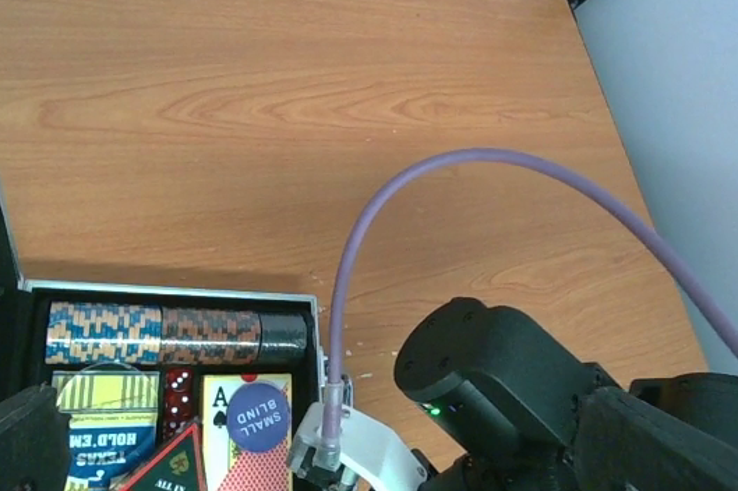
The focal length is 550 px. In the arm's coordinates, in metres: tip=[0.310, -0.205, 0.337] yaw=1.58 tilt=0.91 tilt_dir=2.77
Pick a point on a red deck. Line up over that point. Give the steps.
Red deck: at (239, 480)
Spot straight below the gripper: (126, 438)
Offset right in the picture: about 0.077 m
Offset up in the picture: about -0.026 m
Picture right, in the arm's axes = (cos(yaw), sin(yaw)) = (cos(1.58), sin(1.58)) = (-0.009, 1.000)
Picture up, in the arm's axes = (-sin(yaw), cos(yaw)) = (-1.000, -0.009)
Move = offset right * picture right + offset up * picture up = 0.077 * (-0.009, 1.000) + (-0.026) * (-1.000, -0.009) = (0.025, 0.077) m
Goal = tip + move = (0.310, -0.205) + (0.025, 0.077) = (0.335, -0.128) m
Distance to move = sqrt(0.025^2 + 0.077^2) = 0.081 m
Lined up already (within 0.02 m)? 0.081 >= 0.02, so no
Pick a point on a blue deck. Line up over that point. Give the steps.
Blue deck: at (103, 438)
Spot straight below the gripper: (126, 438)
Offset right in the picture: about -0.013 m
Offset up in the picture: about 0.000 m
Picture right, in the arm's axes = (cos(yaw), sin(yaw)) = (cos(1.58), sin(1.58)) = (-0.009, 1.000)
Picture up, in the arm's axes = (-sin(yaw), cos(yaw)) = (-1.000, -0.009)
Move = offset right * picture right + offset up * picture up = -0.013 * (-0.009, 1.000) + 0.000 * (-1.000, -0.009) = (0.000, -0.013) m
Goal = tip + move = (0.310, -0.205) + (0.000, -0.013) = (0.310, -0.218) m
Distance to move = sqrt(0.000^2 + (-0.013)^2) = 0.013 m
Lined up already (within 0.02 m)? 0.013 < 0.02, so yes
